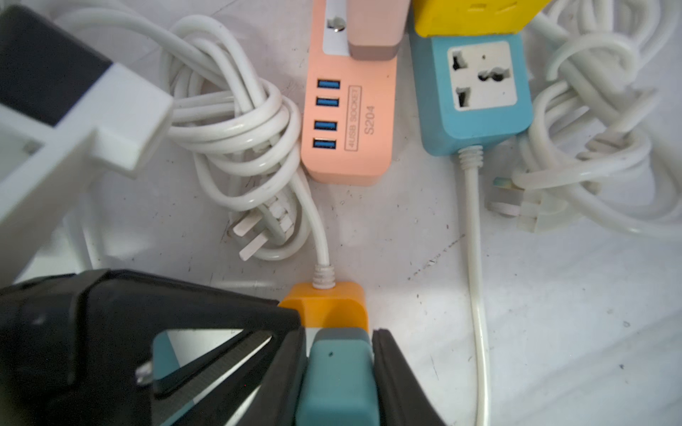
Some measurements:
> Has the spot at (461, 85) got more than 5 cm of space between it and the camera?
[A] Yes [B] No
A
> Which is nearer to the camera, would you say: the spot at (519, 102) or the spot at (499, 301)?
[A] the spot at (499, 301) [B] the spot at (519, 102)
B
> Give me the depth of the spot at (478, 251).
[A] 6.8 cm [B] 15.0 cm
B
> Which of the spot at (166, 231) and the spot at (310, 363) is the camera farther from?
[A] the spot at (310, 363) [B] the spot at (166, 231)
B
